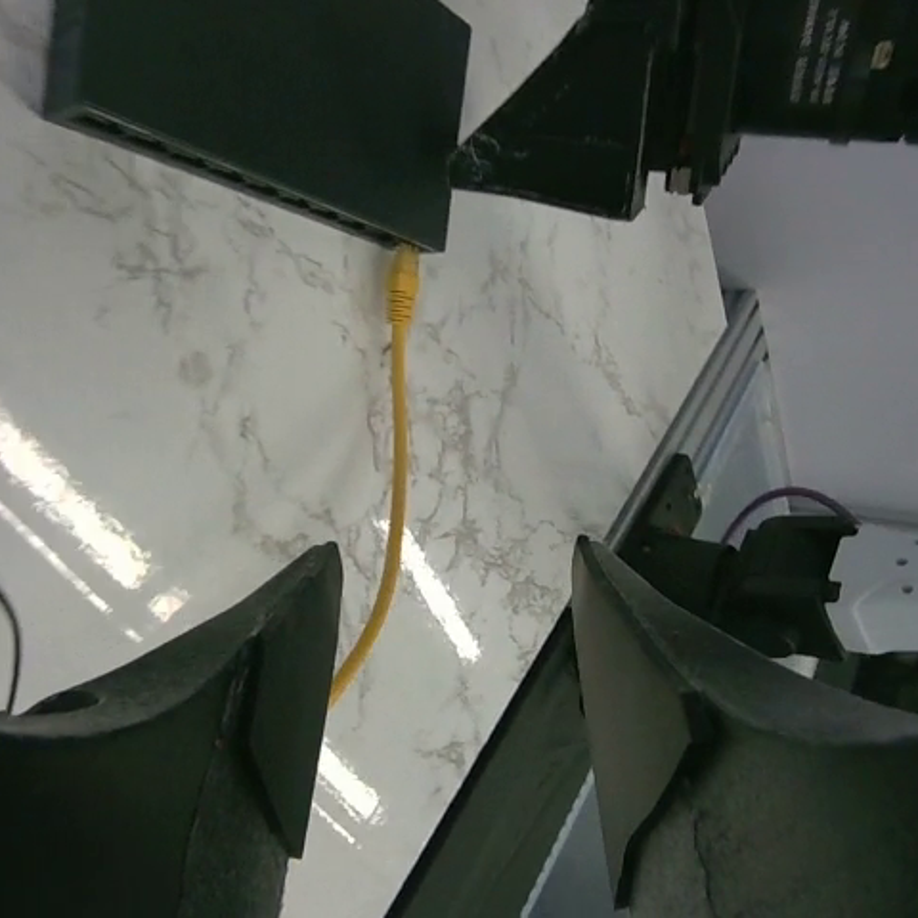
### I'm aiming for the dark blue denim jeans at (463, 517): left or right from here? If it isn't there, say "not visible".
not visible

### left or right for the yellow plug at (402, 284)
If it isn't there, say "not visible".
Left

